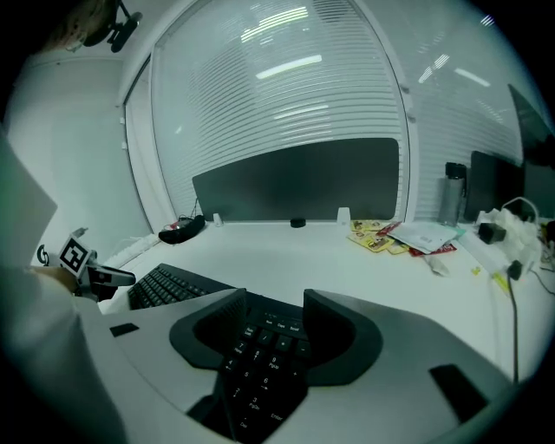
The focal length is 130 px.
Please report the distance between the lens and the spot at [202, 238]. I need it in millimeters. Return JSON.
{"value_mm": 491}
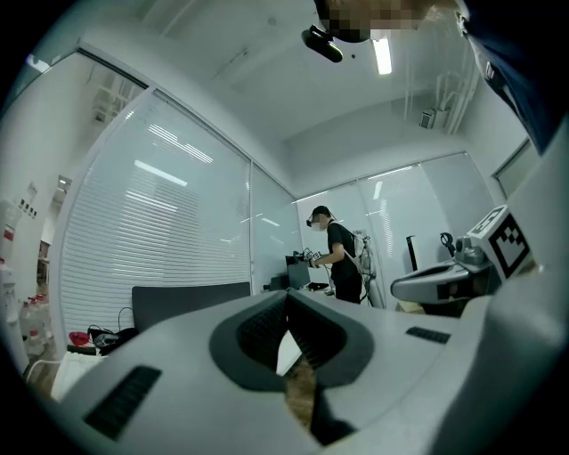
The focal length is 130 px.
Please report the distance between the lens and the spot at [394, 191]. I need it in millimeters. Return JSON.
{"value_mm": 1623}
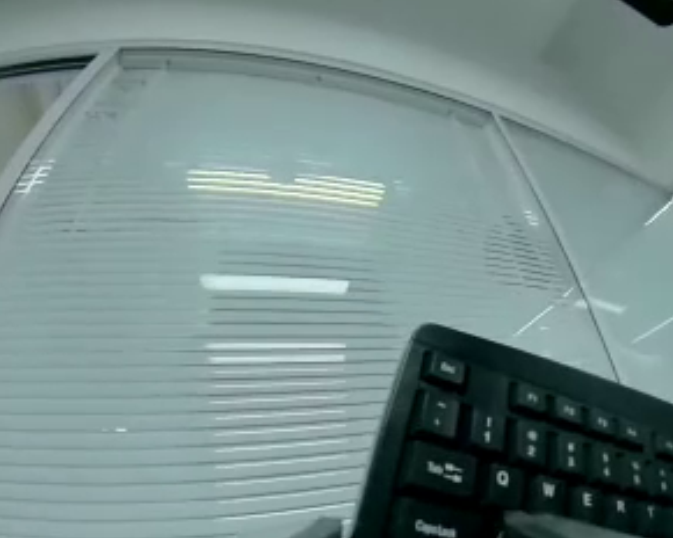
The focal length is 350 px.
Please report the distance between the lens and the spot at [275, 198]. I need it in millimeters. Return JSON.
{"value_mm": 707}
